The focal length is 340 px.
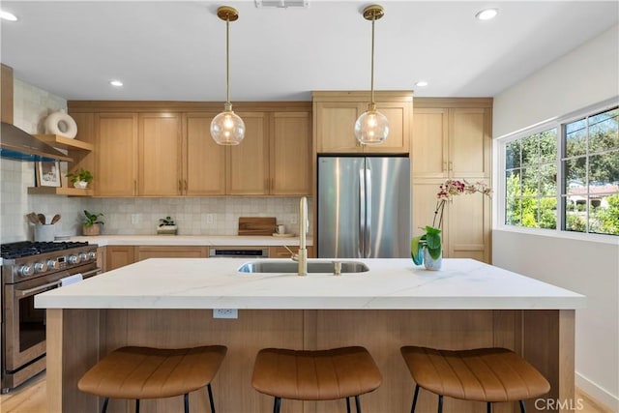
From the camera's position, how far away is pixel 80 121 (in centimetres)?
372

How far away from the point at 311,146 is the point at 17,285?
8.92 ft

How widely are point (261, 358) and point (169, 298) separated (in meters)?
0.43

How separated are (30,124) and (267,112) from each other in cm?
227

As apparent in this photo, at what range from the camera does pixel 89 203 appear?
4.00 m

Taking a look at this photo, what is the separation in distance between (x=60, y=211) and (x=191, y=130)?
161 cm

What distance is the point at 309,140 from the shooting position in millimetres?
3730

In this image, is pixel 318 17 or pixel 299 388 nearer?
pixel 299 388

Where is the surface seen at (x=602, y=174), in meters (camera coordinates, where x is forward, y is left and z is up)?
(2.35, -2.02, 0.22)

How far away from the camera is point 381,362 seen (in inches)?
62.9

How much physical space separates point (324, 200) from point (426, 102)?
1.56 m

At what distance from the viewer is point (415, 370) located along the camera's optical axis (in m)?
1.27

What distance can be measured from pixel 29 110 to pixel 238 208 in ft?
7.21

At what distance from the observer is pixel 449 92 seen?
11.2ft

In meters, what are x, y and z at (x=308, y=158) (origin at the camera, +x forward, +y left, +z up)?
(3.73, 0.02, 0.53)

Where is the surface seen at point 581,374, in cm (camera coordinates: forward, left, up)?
(238, -191, -118)

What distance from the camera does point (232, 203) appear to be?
4.04 m

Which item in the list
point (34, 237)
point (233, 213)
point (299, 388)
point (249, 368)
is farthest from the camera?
point (233, 213)

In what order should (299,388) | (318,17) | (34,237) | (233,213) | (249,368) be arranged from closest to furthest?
(299,388) → (249,368) → (318,17) → (34,237) → (233,213)

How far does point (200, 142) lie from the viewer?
3744 millimetres

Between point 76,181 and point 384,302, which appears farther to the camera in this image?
point 76,181

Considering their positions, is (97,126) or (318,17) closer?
(318,17)

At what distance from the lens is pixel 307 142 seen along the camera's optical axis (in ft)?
12.2
